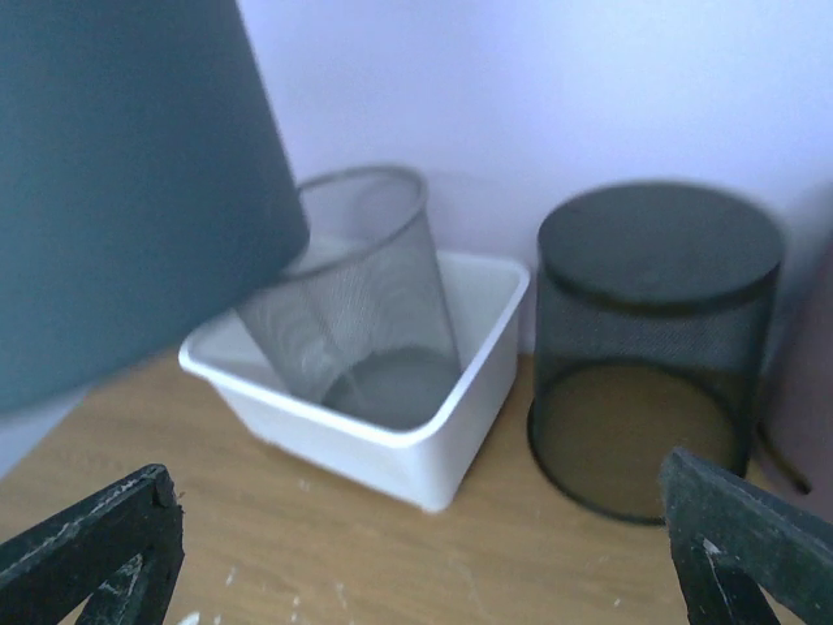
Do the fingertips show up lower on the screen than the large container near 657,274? yes
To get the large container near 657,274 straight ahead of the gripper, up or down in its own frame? down
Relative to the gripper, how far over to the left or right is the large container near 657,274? right: 0.177 m
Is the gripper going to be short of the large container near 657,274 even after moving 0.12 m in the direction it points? yes
